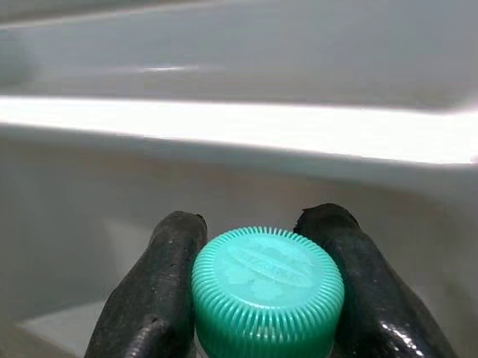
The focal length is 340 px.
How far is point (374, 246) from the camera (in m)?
0.074
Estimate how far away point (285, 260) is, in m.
0.068
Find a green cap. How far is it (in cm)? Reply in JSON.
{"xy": [270, 291], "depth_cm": 6.3}
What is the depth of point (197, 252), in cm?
7.5
